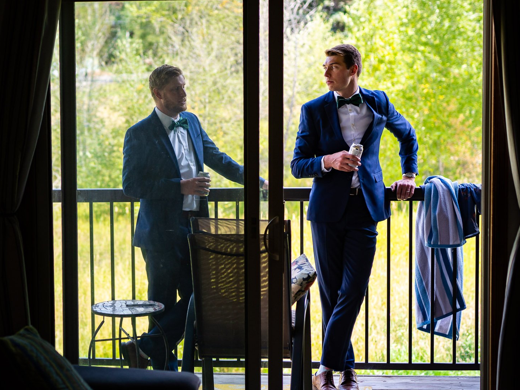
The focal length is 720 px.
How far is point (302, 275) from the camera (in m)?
3.410
